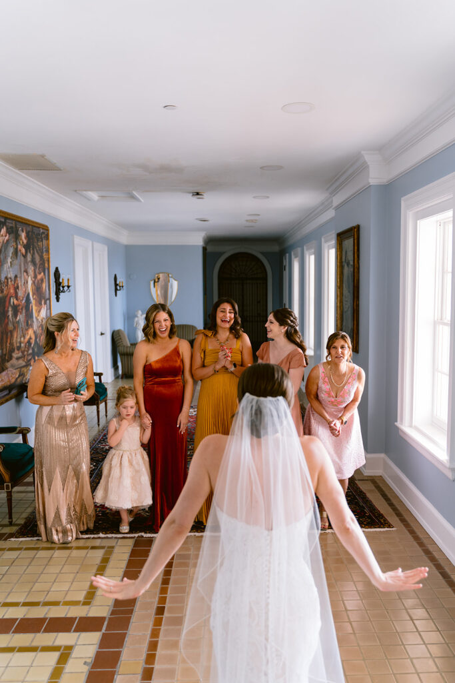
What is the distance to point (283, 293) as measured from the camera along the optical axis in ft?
47.4

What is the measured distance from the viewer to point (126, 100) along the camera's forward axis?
11.3 feet

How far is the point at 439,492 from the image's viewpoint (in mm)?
3844

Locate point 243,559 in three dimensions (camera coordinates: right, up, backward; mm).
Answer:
(51, -699, -1761)

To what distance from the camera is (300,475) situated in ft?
5.92

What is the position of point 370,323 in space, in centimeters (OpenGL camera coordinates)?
(132, 16, -503)

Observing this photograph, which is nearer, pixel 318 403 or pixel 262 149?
pixel 318 403

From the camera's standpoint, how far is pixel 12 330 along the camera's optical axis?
18.1 ft

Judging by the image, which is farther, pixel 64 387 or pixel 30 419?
pixel 30 419

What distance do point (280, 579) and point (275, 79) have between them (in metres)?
2.64

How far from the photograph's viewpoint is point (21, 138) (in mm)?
4309

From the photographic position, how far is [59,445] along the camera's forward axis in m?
3.86

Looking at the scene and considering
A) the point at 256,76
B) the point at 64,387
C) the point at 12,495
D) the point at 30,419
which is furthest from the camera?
the point at 30,419

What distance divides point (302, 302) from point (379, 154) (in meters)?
5.92

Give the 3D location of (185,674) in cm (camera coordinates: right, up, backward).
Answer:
(-20, -157, -258)

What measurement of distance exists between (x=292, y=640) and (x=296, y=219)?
28.7 feet

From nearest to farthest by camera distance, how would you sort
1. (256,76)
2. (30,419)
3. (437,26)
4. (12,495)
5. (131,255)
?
(437,26) < (256,76) < (12,495) < (30,419) < (131,255)

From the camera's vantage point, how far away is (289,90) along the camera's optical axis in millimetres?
3309

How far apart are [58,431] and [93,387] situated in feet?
1.32

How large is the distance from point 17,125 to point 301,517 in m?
3.53

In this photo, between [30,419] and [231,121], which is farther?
[30,419]

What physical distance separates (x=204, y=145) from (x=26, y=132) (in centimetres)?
142

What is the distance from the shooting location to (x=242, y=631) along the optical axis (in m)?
1.77
